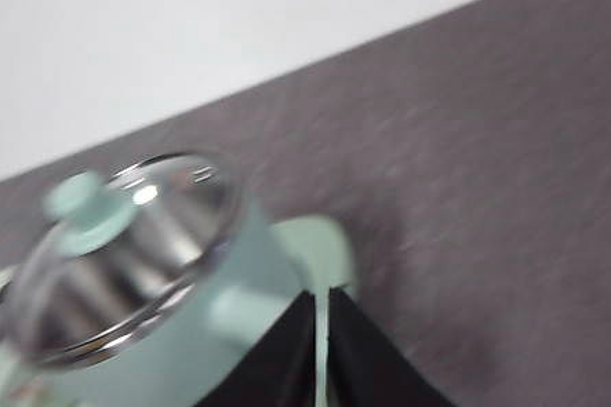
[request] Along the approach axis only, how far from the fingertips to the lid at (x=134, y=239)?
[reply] 7.7 inches
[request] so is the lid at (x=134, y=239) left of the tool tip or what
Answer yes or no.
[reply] yes
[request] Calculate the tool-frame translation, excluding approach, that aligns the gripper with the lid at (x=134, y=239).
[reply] 3.9 inches to the left, 3.5 inches down
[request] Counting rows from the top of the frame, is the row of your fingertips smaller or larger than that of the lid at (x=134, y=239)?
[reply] larger
